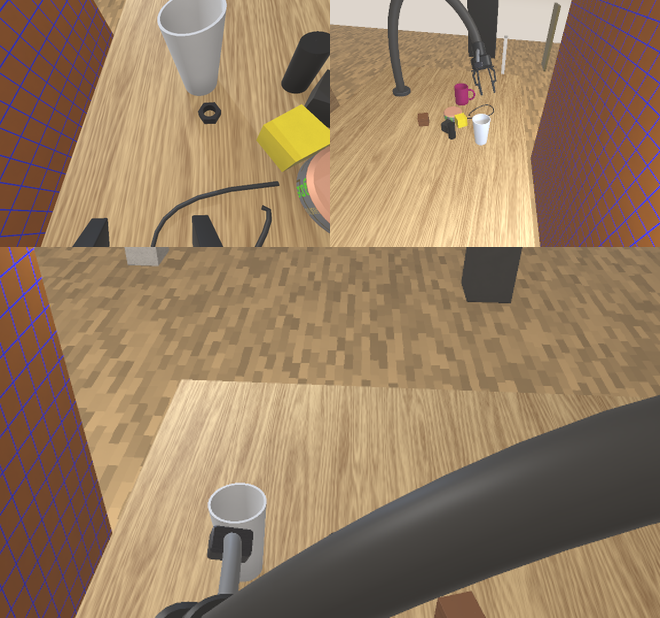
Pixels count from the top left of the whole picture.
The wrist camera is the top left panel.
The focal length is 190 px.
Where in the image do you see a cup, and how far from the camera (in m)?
(197, 45), 0.187 m

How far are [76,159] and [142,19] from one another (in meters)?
0.309

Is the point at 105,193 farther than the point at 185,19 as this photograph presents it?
Yes

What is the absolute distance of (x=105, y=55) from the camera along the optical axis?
74.1 cm

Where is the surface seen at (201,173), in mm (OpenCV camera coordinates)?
(44, 61, 229)

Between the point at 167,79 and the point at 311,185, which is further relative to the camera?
the point at 167,79

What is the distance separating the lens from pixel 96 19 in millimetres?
689

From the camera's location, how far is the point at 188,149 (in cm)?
24.7

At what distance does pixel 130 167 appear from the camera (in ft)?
0.840

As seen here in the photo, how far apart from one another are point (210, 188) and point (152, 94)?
16.4cm

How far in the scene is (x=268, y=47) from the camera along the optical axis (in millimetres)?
285

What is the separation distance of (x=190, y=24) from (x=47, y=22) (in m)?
0.452

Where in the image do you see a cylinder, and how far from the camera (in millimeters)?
[307, 61], 196 millimeters

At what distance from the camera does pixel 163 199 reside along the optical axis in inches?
8.94

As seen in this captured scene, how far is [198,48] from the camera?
0.190 m

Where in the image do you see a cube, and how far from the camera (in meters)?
(294, 137), 0.179 meters

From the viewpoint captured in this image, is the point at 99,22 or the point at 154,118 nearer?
the point at 154,118

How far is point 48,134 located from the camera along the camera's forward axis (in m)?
0.500

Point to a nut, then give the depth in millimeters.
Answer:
(209,108), 259 millimeters

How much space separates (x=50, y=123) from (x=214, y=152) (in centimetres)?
45.9

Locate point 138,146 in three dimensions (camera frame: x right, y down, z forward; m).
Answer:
(-0.038, 0.033, 0.267)
